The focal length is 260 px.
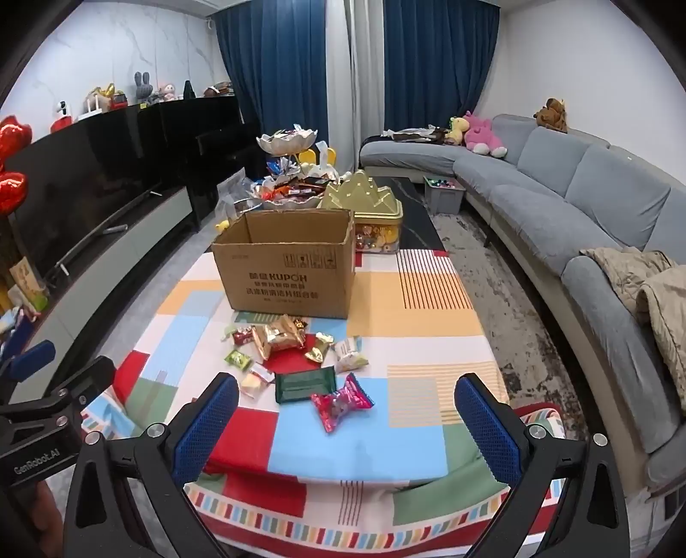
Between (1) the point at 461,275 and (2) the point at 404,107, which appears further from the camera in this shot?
(2) the point at 404,107

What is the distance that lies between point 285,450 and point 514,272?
1.390 meters

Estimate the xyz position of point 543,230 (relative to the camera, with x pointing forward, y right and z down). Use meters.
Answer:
(0.790, 0.753, -0.251)

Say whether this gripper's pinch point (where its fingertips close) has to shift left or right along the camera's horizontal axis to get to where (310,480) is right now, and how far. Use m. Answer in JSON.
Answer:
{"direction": "left", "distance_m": 0.045}

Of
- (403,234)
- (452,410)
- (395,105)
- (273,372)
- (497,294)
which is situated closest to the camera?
(452,410)

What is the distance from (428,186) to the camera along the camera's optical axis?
1744mm

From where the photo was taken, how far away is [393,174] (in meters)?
1.918

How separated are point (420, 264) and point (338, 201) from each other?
241 mm

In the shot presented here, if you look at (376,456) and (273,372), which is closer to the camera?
(376,456)

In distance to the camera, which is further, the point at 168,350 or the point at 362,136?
the point at 362,136

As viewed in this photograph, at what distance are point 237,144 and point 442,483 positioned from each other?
8.494ft

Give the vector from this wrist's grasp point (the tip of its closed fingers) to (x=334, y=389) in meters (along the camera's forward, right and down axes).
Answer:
(0.225, -0.018, 0.095)

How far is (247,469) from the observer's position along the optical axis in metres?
0.271

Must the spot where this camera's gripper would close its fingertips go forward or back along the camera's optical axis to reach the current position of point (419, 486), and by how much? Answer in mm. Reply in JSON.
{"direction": "forward", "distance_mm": 127}

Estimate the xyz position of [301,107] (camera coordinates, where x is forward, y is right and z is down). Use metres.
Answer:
(2.195, -0.472, -1.934)

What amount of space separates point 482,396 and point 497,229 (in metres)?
1.447

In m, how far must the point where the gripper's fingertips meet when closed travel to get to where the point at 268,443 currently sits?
0.253

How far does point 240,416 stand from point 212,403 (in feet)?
0.987

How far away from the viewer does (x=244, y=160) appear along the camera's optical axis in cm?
200.5

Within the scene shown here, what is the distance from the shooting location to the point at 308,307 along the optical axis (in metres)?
0.458

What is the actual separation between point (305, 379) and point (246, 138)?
2579 millimetres

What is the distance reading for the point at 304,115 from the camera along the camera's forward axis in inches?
88.66

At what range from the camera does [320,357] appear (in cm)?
40.2

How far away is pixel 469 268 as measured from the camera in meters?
1.262

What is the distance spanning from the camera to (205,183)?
69.99 inches

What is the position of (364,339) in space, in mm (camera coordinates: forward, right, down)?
(435, 29, 73)

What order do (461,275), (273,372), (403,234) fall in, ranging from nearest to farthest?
(273,372) < (403,234) < (461,275)
